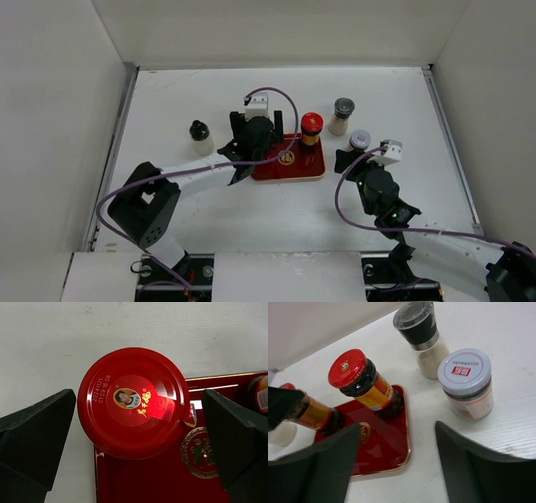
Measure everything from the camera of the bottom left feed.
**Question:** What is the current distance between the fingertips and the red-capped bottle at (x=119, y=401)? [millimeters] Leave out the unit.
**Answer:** 20

